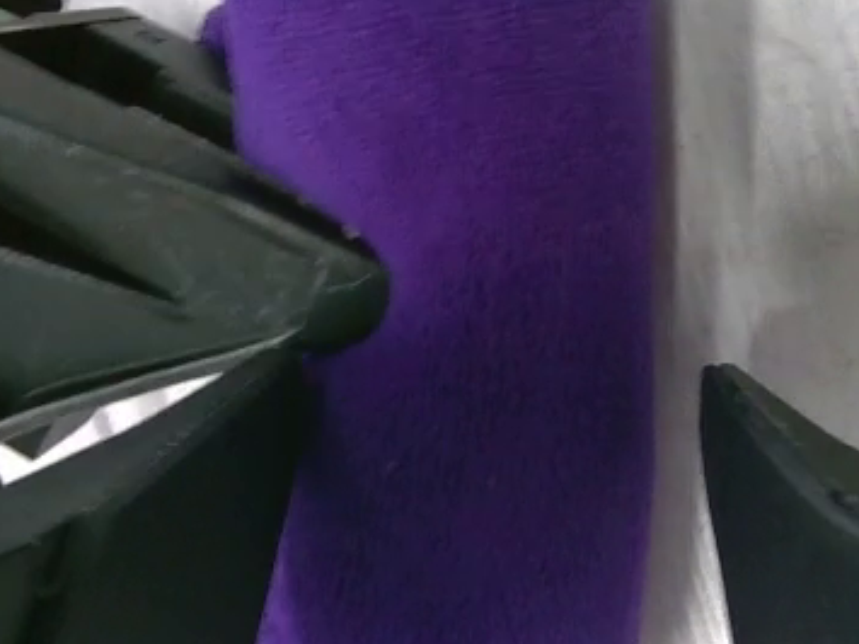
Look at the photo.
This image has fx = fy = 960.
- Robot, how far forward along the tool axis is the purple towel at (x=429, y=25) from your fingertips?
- 2.9 centimeters
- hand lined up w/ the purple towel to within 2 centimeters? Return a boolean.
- False
